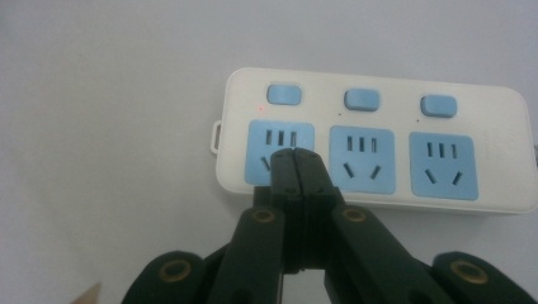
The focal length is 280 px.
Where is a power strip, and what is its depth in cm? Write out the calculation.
Position in the image: (420, 143)
Opposite edges: (372, 203), (382, 79)
Span in the image = √((382 - 372)² + (203 - 79)²) = 124 px
Physical span ≈ 6.9 cm
Depth = focal length × physical span / span in the image = 280 × 6.9 / 124 = 15.6 cm
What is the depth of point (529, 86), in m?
0.186
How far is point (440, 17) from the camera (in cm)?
19.8
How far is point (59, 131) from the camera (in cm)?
17.4
